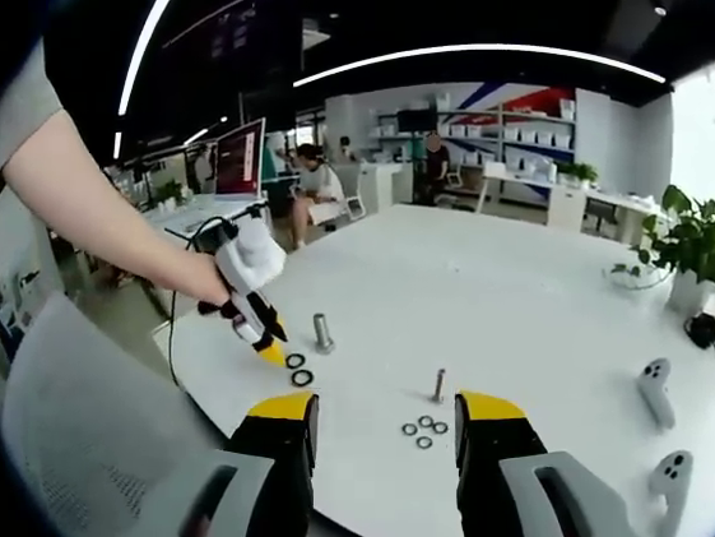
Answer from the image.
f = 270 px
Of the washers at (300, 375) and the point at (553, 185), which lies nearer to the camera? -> the washers at (300, 375)
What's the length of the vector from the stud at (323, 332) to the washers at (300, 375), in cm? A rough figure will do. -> roughly 8 centimetres
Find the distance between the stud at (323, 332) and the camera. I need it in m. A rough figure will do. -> roughly 0.40 metres
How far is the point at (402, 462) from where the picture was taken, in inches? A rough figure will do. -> roughly 9 inches
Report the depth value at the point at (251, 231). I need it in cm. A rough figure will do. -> roughly 29 centimetres
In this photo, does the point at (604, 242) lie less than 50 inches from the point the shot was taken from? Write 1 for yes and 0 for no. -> 1
